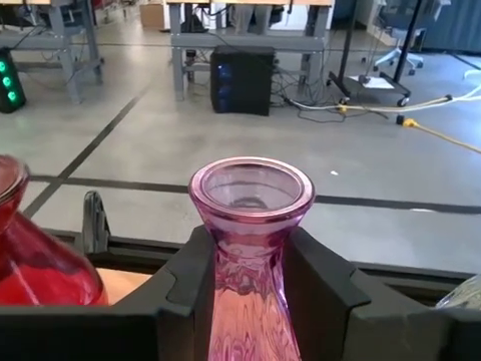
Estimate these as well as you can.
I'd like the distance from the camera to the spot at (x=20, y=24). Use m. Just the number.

2.46

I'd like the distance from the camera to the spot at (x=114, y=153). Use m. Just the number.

1.94

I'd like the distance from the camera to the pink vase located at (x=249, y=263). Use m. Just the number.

0.10

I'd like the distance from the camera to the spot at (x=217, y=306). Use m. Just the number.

0.10

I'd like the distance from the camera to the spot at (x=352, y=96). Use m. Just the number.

2.55

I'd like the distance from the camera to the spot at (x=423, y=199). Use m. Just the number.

1.60

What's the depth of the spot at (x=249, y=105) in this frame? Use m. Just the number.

2.46

